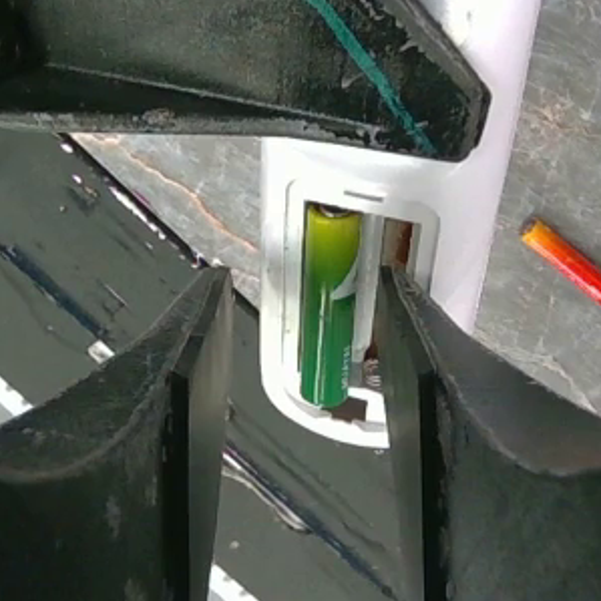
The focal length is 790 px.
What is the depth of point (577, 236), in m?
0.31
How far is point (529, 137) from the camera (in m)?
0.30
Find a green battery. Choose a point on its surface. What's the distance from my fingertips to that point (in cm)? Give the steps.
Where the fingertips would meet: pixel (302, 282), depth ≈ 14.9 cm
Green battery: pixel (332, 230), depth ≈ 14.2 cm
Forward = object depth − fingertip depth = 14.2 − 14.9 = -0.7 cm
Right of the fingertips ≈ 0.6 cm
Down from the fingertips ≈ -1.0 cm
Distance = √(forward² + right² + down²) = √((-0.7)² + 0.6² + (-1.0)²) = 1.4 cm
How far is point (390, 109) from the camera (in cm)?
11.6
